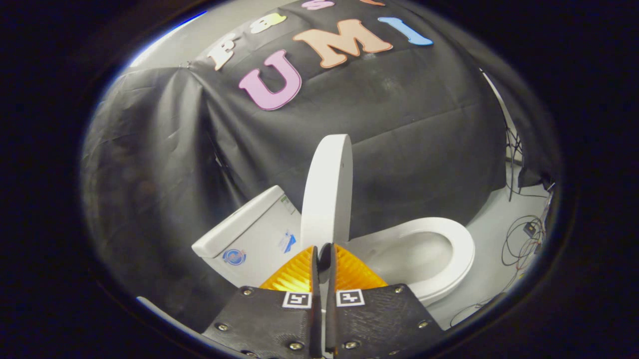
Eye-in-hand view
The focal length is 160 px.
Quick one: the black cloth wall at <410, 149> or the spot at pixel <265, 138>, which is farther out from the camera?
spot at pixel <265, 138>

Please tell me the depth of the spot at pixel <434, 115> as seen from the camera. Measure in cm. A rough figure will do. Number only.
49

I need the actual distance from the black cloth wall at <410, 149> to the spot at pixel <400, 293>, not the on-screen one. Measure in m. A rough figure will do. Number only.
0.65

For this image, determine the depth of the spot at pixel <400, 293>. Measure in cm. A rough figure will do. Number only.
6

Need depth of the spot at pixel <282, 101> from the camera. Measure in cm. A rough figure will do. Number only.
65

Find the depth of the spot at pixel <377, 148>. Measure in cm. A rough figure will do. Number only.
63

